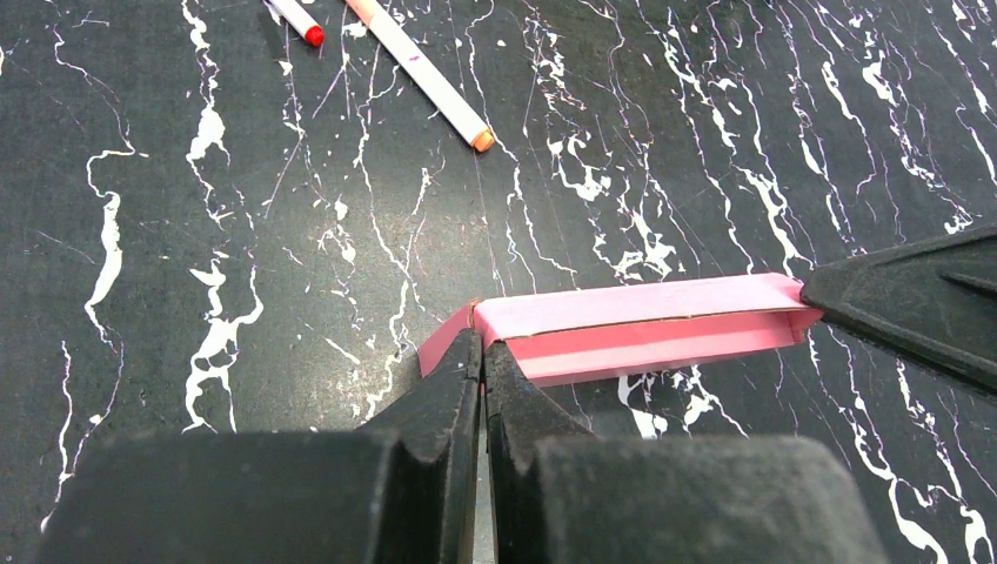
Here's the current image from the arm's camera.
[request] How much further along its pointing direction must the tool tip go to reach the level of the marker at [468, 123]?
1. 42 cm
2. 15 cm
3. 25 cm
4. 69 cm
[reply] 2.
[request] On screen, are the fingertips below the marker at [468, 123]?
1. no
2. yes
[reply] 2.
